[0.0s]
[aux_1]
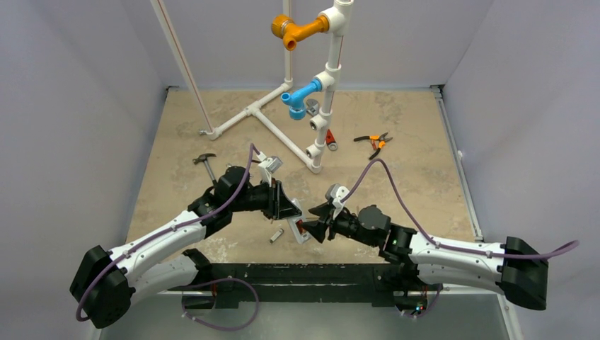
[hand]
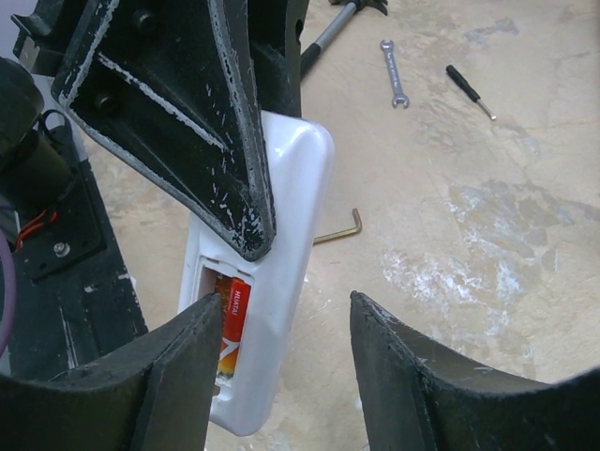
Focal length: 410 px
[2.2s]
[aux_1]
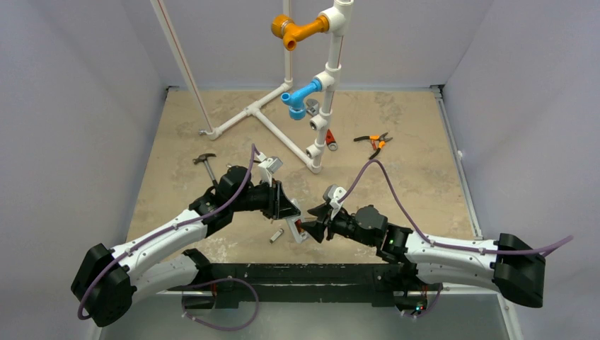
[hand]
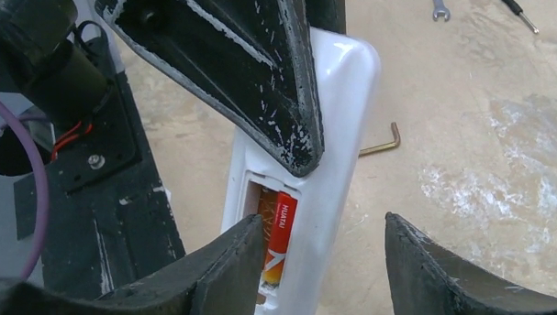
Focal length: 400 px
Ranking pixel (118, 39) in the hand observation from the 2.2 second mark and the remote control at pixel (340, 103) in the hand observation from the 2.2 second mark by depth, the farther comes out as pixel (118, 39) in the hand observation from the 2.2 second mark.
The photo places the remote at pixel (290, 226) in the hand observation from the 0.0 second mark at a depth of 13.7 cm.
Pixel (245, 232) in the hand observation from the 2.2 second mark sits 12.0 cm from the camera.
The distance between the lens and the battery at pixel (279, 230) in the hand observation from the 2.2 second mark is 15.5 cm.
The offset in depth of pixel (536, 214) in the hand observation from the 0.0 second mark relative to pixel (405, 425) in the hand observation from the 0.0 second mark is 23.4 cm.
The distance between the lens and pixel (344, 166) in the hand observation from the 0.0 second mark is 36.5 cm.
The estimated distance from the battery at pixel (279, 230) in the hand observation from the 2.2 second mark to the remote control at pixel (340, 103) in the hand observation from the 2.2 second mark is 5.6 cm.
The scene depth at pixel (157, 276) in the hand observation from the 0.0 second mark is 33.1 cm.
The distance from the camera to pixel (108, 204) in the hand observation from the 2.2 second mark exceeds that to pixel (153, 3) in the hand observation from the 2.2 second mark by 22.1 cm.
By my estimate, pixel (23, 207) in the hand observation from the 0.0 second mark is 37.1 cm from the camera.
